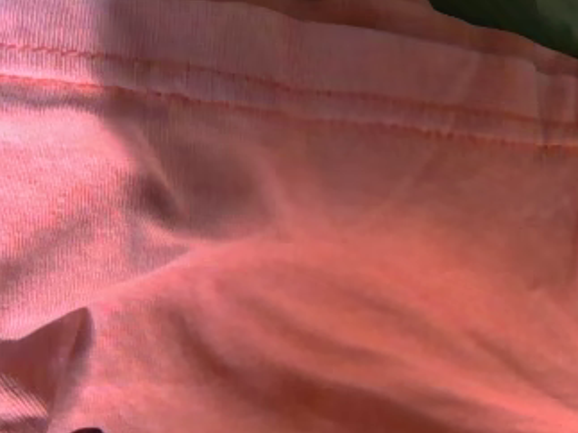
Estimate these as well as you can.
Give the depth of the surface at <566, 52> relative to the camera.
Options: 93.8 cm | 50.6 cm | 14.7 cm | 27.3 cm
14.7 cm
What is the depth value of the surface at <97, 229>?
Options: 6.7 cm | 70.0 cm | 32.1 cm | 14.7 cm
14.7 cm
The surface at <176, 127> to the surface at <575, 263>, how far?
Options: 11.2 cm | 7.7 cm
11.2 cm
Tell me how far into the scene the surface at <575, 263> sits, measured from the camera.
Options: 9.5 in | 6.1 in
6.1 in
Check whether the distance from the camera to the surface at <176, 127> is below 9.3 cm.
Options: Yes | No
No
